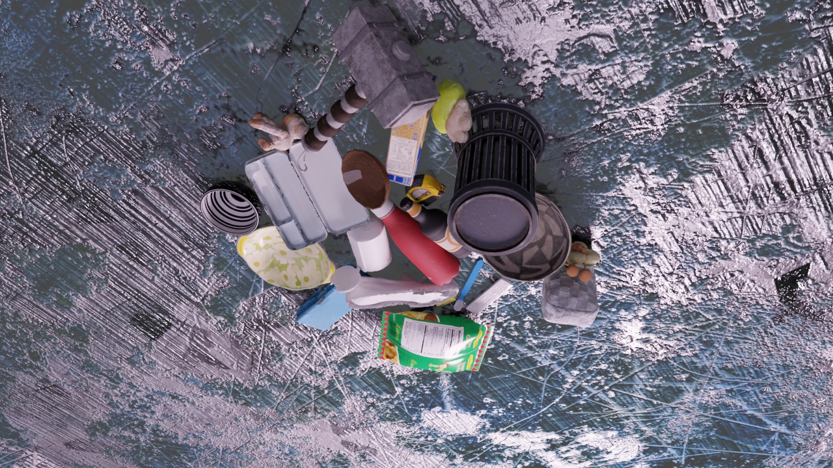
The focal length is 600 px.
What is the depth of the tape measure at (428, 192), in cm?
113.9
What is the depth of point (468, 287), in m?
1.312
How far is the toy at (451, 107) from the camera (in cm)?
98.7
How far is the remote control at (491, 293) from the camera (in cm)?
133.2
